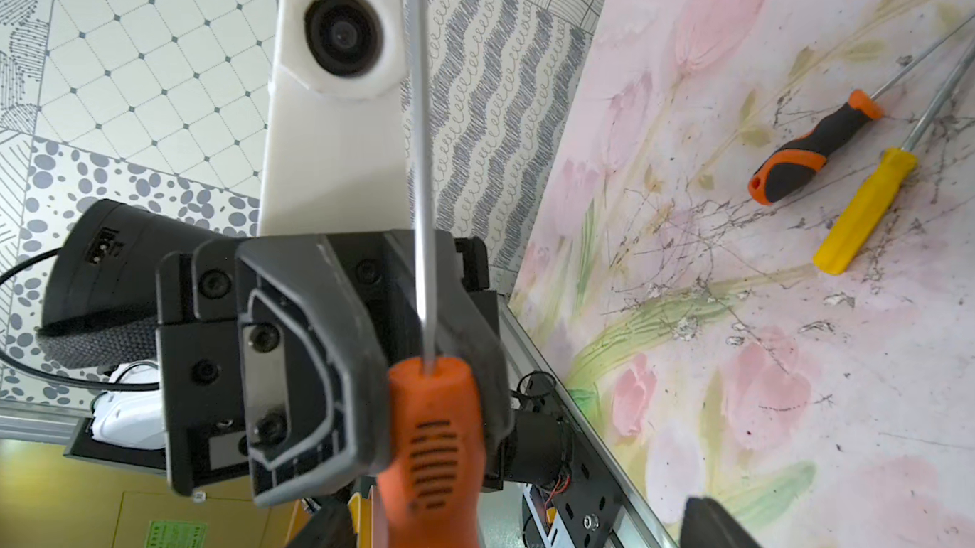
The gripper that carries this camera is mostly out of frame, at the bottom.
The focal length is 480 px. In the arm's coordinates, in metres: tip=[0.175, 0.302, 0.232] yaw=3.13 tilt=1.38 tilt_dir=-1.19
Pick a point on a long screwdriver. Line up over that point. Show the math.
Long screwdriver: pixel (796, 162)
Going straight down, the gripper lands at: (514, 527)
Error right in the picture: about -0.002 m
Error up in the picture: about 0.205 m
Picture right, in the arm's axes = (cos(yaw), sin(yaw)) = (cos(3.13), sin(3.13)) = (-1.000, 0.012)
Picture up, in the arm's axes = (-sin(yaw), cos(yaw)) = (-0.012, -1.000)
Move = error right * picture right + error up * picture up = -0.002 * (-1.000, 0.012) + 0.205 * (-0.012, -1.000) = (0.000, -0.205) m
Goal = tip + move = (0.175, 0.302) + (0.000, -0.205) = (0.175, 0.097) m
Length of the move = sqrt(0.000^2 + (-0.205)^2) = 0.205 m
Lined up to begin with (within 0.02 m)? 0.205 >= 0.02, so no
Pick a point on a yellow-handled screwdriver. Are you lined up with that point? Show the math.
Yellow-handled screwdriver: pixel (867, 209)
Going straight down, the gripper lands at: (514, 527)
Error right in the picture: about 0.014 m
Error up in the picture: about 0.157 m
Picture right, in the arm's axes = (cos(yaw), sin(yaw)) = (cos(3.13), sin(3.13)) = (-1.000, 0.012)
Picture up, in the arm's axes = (-sin(yaw), cos(yaw)) = (-0.012, -1.000)
Move = error right * picture right + error up * picture up = 0.014 * (-1.000, 0.012) + 0.157 * (-0.012, -1.000) = (-0.016, -0.157) m
Goal = tip + move = (0.175, 0.302) + (-0.016, -0.157) = (0.159, 0.145) m
Length of the move = sqrt((-0.016)^2 + (-0.157)^2) = 0.158 m
Lined up (within 0.02 m)? 0.158 >= 0.02, so no
